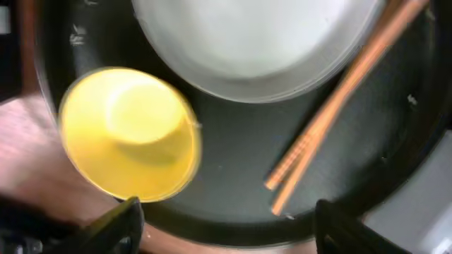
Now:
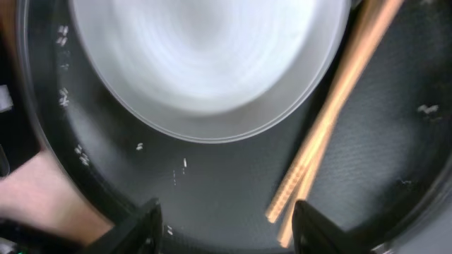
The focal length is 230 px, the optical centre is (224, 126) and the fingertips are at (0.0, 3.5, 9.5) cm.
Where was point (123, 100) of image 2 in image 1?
[163, 54]
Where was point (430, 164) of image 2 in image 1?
[403, 142]
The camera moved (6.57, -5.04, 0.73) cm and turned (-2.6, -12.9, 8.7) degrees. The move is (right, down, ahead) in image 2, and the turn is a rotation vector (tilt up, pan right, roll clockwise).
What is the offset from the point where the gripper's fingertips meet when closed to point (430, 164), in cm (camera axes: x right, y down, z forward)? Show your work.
Match in image 1: (403, 142)
Lens distortion: small
With the camera's turn undone = (403, 142) rotated by (2.6, 12.9, -8.7) degrees = (506, 96)
Disparity in x = 506 - 430 = 76 px
Pixels from centre = 506 - 224 = 282 px
Depth = (focal length × move right - pixels from centre × move ahead) / disparity = (230 × 6.57 - 282 × 0.73) / 76 = (1511.1 - 205.86) / 76 = 1305.24 / 76 = 17.2 cm
Right of the camera ≈ 15.7 cm
Down from the camera ≈ 2.8 cm
Offset = (right, down, depth) - fingertips = (15.7, 2.8, 17.2) - (0.0, 3.5, 9.5) = (15.7, -0.7, 7.7) cm
If I closed now, would that point be between the fingertips? no
